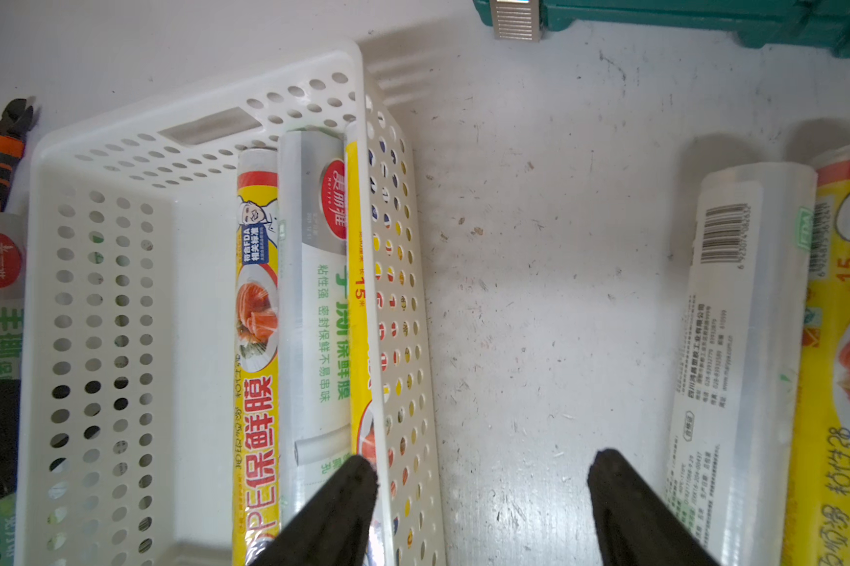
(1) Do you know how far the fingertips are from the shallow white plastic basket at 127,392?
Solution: around 0.31 m
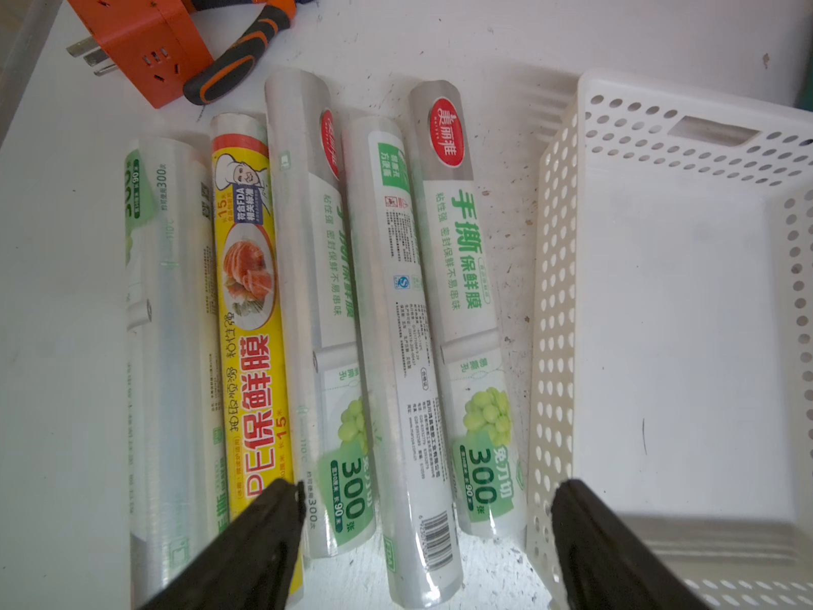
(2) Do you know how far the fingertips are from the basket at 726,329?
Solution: around 0.34 m
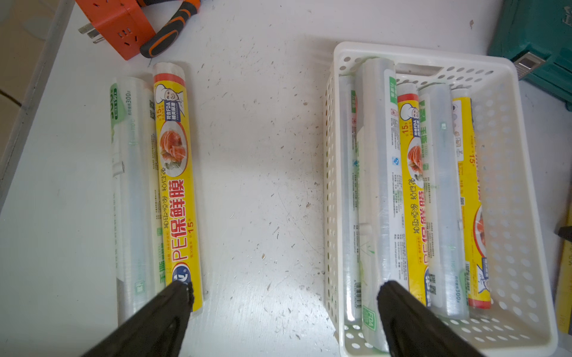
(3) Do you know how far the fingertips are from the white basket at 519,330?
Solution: around 0.34 m
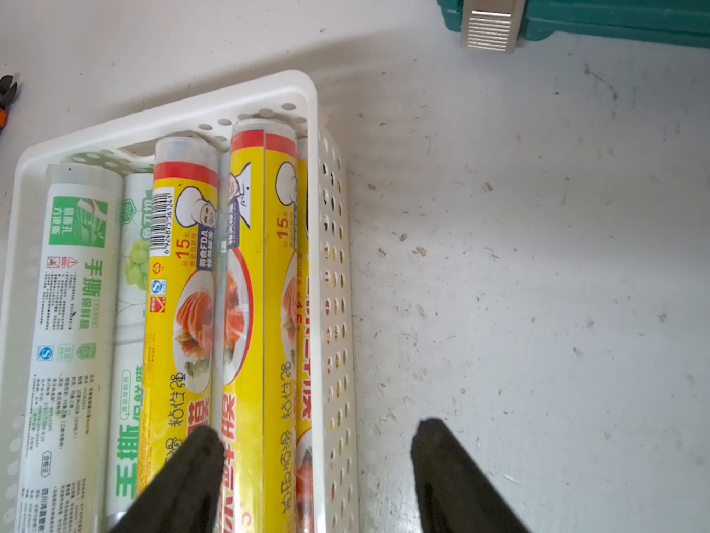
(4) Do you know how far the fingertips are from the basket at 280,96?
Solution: around 0.16 m
